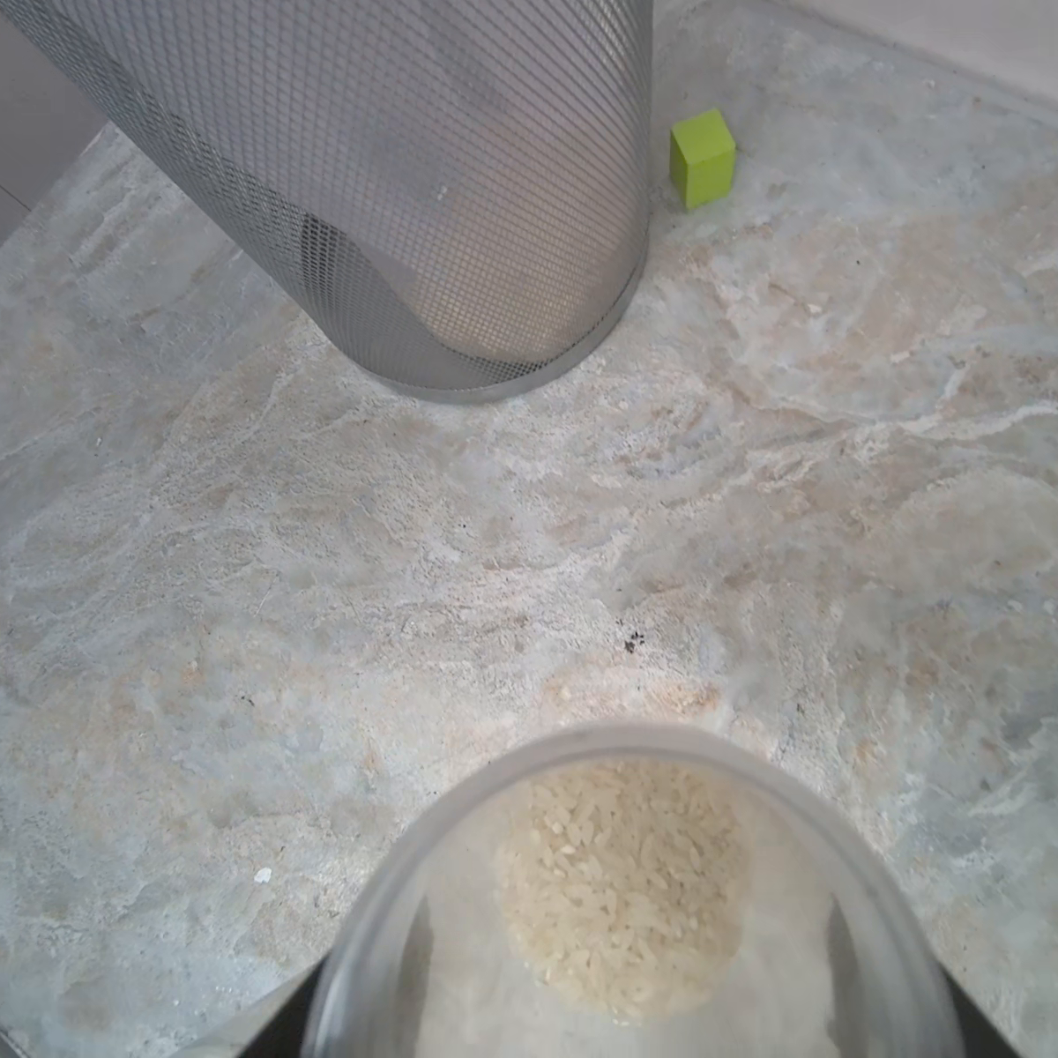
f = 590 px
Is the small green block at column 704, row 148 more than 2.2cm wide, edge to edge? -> Yes
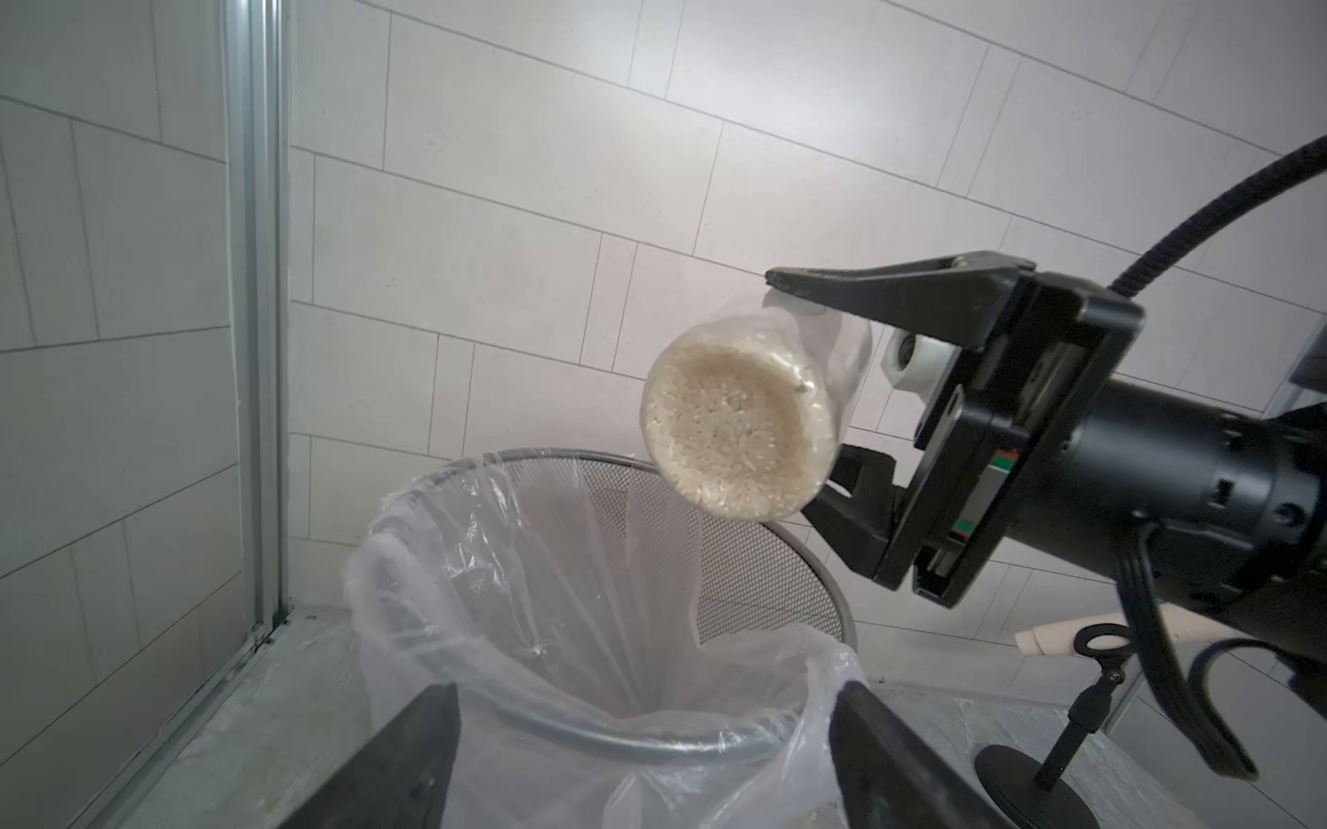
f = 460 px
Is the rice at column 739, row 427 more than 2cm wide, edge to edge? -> Yes
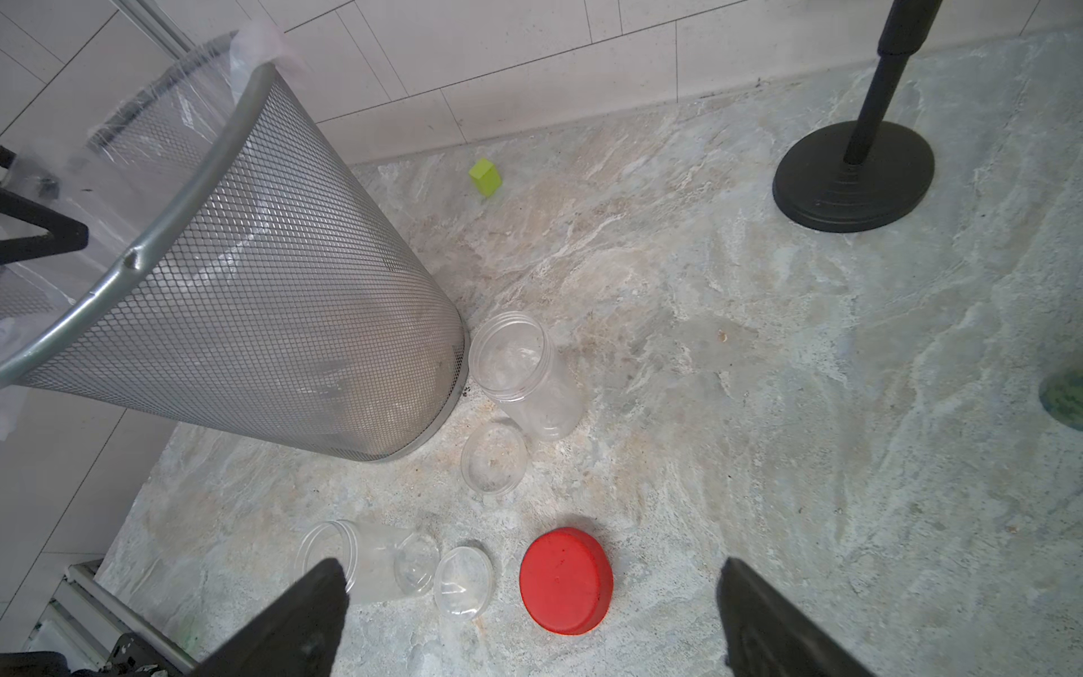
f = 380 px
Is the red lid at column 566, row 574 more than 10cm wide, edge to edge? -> No
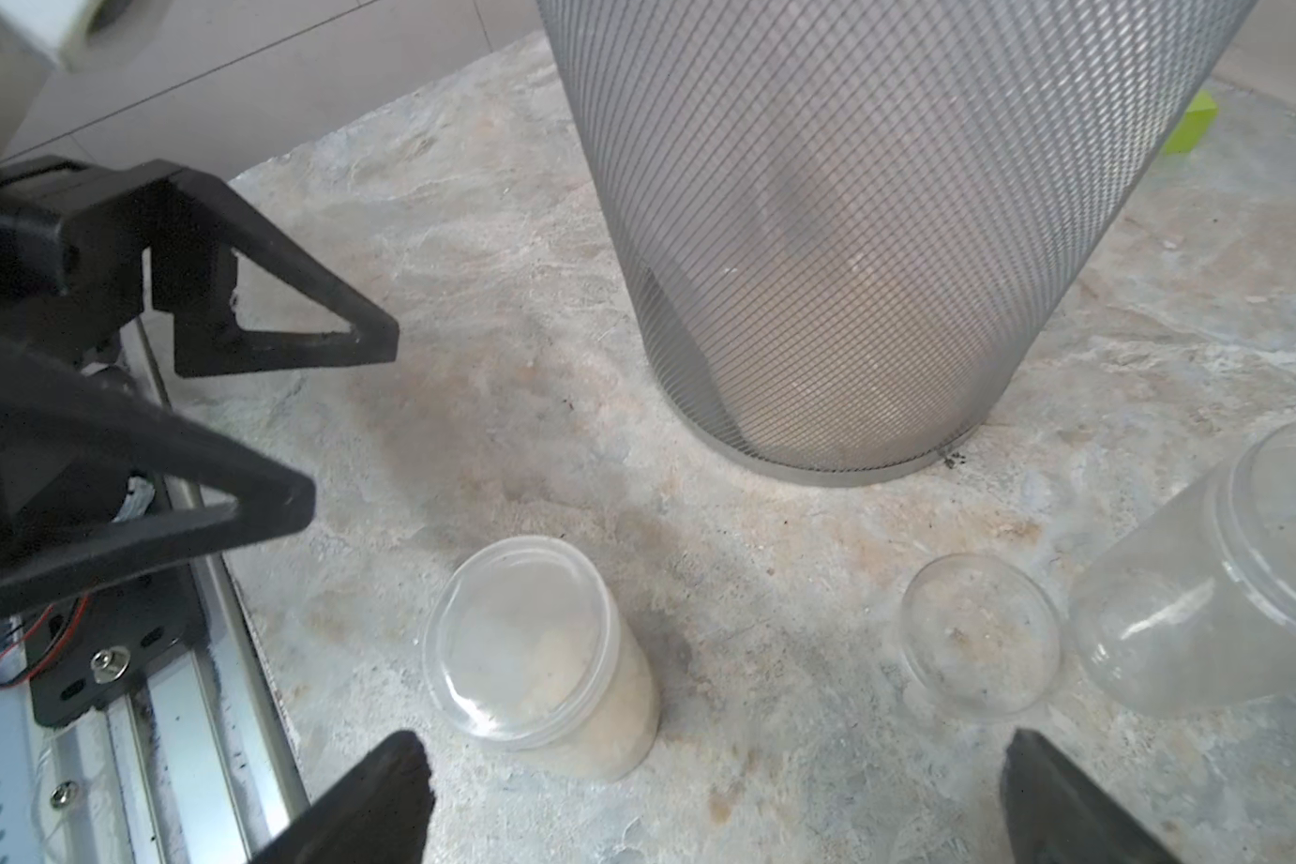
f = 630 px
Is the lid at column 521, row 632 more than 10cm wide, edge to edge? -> No
